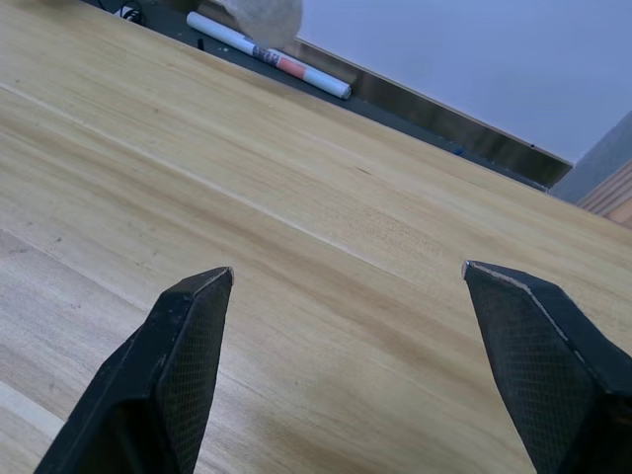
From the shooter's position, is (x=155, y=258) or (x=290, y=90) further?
(x=290, y=90)

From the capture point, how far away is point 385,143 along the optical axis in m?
0.295

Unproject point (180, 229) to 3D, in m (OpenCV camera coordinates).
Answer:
(-0.083, -0.004, 0.233)

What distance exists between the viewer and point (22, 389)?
0.173 metres

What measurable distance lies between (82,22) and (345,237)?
285 mm

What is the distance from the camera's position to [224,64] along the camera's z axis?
31.4cm

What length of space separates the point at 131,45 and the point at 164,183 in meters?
0.144

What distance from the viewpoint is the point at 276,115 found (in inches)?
11.62

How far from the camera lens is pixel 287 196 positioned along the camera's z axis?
259 mm

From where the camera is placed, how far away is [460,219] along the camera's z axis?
0.269m

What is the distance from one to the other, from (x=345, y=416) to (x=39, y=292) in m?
0.168

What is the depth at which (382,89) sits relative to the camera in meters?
1.151

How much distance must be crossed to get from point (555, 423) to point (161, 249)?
20.7 cm

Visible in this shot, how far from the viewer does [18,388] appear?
0.173 m

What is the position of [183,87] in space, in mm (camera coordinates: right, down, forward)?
(-104, -115, 296)

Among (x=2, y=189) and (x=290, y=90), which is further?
(x=290, y=90)

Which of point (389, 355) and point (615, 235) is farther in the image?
point (615, 235)

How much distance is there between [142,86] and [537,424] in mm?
317

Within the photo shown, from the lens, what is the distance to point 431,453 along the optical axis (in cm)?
18.3

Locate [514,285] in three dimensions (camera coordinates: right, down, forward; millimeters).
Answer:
(40, 10, 79)

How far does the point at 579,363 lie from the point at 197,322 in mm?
66
